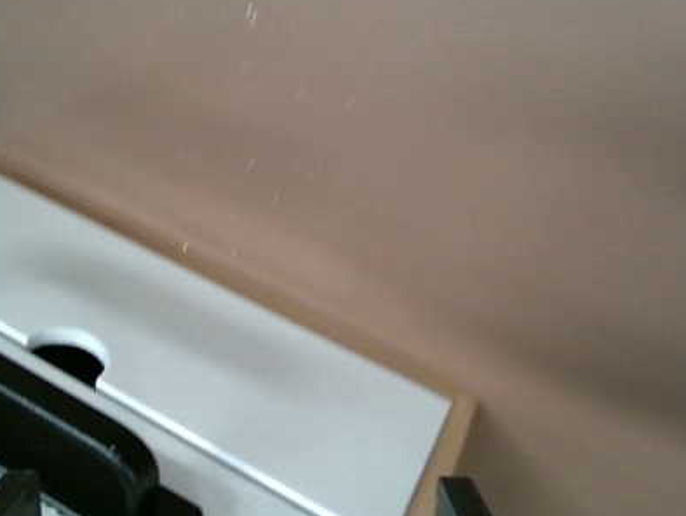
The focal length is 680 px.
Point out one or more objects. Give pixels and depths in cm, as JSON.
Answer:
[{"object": "panel", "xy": [251, 382], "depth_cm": 30.4}]

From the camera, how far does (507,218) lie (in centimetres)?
30.4

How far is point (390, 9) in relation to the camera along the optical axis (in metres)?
0.28

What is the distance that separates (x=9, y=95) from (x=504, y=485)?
14.00 inches

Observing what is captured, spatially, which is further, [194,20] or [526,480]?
[526,480]

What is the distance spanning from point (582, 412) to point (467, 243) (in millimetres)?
98

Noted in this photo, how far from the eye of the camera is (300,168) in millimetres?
331

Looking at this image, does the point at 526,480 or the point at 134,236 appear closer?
the point at 526,480

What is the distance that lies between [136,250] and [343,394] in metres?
0.14

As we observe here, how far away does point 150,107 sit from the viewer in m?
0.35

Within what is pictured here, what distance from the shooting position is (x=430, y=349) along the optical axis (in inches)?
13.59

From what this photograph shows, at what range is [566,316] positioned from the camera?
312 mm

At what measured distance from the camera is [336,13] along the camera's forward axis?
0.961 ft

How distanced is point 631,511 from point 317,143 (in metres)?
0.23

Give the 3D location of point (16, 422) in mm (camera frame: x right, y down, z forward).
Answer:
(-119, 60, 237)

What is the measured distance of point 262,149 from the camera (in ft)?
1.10

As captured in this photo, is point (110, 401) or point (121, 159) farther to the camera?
point (121, 159)

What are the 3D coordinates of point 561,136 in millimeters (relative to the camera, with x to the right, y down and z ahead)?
(89, -50, 281)
